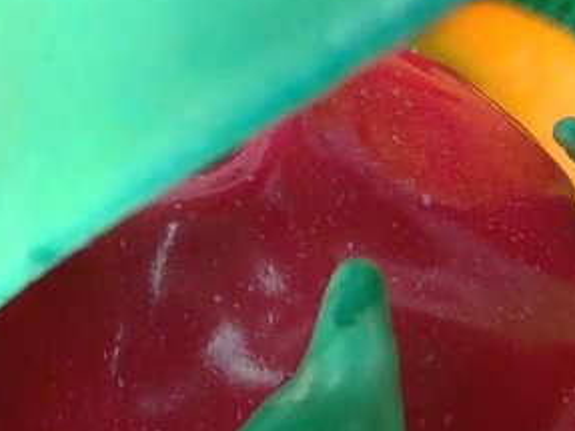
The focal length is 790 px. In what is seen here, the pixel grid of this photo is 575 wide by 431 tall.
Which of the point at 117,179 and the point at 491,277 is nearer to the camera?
the point at 117,179

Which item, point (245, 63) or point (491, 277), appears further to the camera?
point (491, 277)

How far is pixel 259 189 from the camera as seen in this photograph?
0.231ft

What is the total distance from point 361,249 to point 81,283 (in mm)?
24

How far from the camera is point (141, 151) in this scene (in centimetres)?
5.0

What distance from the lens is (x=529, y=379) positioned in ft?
0.23

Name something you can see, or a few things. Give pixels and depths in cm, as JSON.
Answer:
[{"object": "glossy red fruit", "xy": [257, 351], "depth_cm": 6.8}]

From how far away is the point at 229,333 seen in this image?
2.70 inches

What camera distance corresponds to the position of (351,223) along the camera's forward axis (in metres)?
0.07

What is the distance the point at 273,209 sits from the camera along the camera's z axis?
0.07 metres

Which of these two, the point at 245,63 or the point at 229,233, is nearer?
the point at 245,63

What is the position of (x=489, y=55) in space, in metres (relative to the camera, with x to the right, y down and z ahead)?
(0.045, -0.036, 0.172)

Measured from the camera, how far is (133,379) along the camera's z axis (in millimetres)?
69

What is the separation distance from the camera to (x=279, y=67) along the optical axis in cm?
4.7

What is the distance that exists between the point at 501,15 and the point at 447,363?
0.13 meters

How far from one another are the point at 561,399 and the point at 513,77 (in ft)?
0.36

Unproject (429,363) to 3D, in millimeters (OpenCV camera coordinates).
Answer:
(12, 12, 68)

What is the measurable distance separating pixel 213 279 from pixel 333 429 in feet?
0.05
